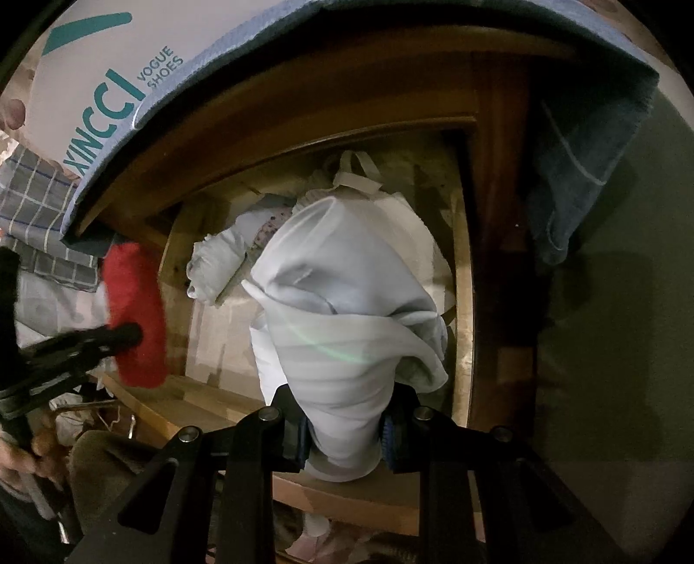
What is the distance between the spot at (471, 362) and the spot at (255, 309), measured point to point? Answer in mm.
~241 mm

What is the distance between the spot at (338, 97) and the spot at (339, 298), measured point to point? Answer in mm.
~98 mm

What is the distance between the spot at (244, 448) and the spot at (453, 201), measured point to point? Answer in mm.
~190 mm

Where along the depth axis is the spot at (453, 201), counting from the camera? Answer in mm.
Somewhere near 174 mm.

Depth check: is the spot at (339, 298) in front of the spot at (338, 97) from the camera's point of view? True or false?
True

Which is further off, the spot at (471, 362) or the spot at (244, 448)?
The spot at (471, 362), by depth.

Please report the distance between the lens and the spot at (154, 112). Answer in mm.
That's 66 mm.

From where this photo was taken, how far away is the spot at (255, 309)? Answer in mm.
I'd estimate 300 mm.

